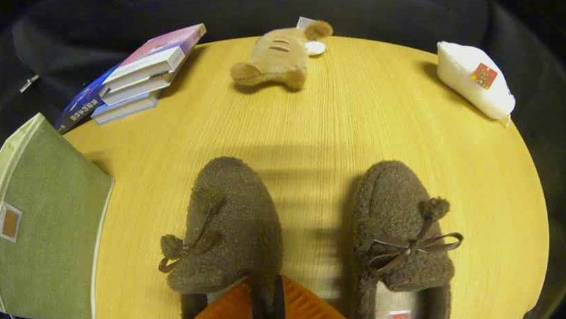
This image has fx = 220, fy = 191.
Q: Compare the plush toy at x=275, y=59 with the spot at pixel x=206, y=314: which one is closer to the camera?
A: Should be the spot at pixel x=206, y=314.
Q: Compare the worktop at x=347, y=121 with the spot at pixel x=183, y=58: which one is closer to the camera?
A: Should be the worktop at x=347, y=121.
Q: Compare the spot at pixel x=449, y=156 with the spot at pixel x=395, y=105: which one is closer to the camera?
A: Should be the spot at pixel x=449, y=156.
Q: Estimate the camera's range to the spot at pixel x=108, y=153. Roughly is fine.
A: 32 cm, roughly.
